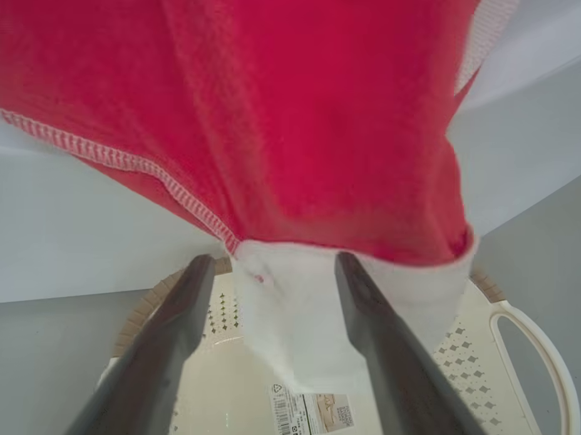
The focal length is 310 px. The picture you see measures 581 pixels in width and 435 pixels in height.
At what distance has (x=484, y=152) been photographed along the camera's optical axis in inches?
8.10

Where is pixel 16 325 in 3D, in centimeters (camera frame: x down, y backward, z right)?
(11.5, -29.7, -29.3)

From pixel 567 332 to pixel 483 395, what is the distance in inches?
12.69

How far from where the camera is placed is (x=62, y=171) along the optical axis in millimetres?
145

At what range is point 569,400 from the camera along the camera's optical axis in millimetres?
179

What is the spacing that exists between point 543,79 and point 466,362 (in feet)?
0.71

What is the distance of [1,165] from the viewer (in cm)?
13.4

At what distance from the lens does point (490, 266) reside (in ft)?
1.47

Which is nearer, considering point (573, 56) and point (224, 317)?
point (573, 56)

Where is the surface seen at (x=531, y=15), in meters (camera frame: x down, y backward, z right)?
(-0.090, -0.139, 0.107)

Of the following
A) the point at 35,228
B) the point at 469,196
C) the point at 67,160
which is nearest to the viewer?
the point at 67,160

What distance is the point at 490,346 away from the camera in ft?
0.78

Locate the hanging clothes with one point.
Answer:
[274,119]

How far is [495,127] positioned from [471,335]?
16.6cm

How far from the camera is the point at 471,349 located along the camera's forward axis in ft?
0.82

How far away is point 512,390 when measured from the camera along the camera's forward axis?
0.22 meters

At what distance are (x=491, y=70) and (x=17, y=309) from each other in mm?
457

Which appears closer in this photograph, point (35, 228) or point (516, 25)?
point (516, 25)

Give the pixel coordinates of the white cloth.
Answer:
(299, 325)
